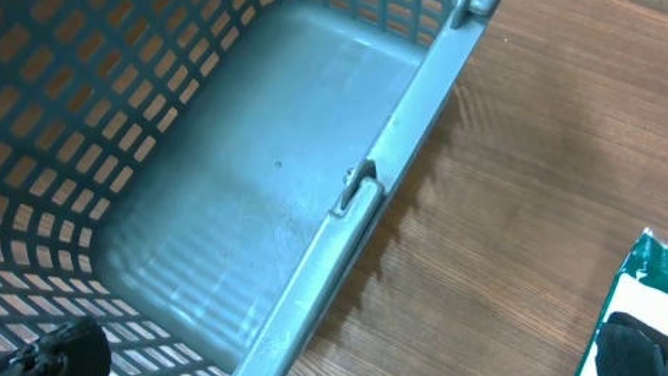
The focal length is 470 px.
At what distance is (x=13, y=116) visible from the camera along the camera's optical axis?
1.118 ft

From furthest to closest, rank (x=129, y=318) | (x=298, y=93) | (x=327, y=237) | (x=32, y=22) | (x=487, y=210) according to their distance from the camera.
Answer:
(x=298, y=93)
(x=487, y=210)
(x=129, y=318)
(x=32, y=22)
(x=327, y=237)

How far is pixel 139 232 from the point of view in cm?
45.9

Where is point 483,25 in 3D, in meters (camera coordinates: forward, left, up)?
(0.206, -0.067, 0.073)

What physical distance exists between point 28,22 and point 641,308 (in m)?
0.533

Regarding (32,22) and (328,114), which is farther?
(328,114)

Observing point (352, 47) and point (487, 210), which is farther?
point (352, 47)

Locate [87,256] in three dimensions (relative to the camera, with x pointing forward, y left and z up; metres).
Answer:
(0.441, 0.226, -0.063)

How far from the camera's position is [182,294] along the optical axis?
1.444ft

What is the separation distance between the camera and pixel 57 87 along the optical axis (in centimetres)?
36.0

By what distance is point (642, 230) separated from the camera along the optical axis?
1.398ft

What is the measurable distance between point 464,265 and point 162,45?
34.4 centimetres

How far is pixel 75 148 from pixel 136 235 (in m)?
0.103

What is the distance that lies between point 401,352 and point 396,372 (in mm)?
17

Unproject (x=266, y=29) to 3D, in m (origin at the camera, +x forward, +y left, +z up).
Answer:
(0.515, 0.074, 0.175)

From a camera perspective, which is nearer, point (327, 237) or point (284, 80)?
point (327, 237)

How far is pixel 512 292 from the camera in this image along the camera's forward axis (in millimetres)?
424

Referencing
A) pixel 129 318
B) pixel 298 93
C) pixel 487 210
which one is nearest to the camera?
pixel 129 318

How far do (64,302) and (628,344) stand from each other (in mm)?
381

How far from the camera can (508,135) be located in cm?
47.7

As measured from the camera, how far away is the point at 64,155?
39.0 cm

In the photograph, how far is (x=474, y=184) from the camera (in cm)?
46.4

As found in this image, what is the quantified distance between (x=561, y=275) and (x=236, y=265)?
0.301 metres
